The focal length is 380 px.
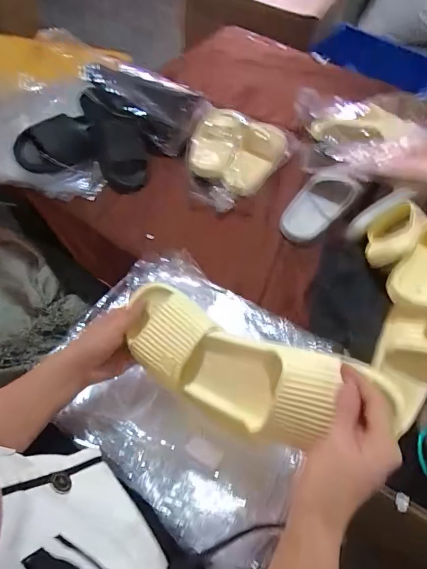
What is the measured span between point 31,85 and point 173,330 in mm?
913

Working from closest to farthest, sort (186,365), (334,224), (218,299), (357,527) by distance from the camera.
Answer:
(186,365)
(218,299)
(334,224)
(357,527)

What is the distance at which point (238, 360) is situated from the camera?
419 mm

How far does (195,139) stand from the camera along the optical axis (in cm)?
90.9

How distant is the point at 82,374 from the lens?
0.470 metres

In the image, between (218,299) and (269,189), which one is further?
(269,189)

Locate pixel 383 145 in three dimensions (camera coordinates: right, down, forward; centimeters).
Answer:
(35.2, -28.9, 77.8)

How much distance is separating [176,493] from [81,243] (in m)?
0.569

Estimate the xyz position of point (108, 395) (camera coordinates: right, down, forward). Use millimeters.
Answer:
(-150, 159, 537)

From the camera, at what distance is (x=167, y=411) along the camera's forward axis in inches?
20.85

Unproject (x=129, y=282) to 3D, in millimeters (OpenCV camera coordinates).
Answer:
(-149, -4, 662)

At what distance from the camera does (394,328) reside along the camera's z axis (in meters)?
0.617

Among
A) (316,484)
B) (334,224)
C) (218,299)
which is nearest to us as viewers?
(316,484)

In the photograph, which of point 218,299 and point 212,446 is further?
point 218,299

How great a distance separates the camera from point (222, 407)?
420mm

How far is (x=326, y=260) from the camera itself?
71.5 centimetres

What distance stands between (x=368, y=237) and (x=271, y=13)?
141.4cm

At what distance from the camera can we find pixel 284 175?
894 mm

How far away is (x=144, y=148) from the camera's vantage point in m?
0.890

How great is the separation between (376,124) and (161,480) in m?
0.881

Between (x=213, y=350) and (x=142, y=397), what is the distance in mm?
171

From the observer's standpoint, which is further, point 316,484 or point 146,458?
point 146,458

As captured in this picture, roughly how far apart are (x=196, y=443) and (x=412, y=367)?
1.203ft
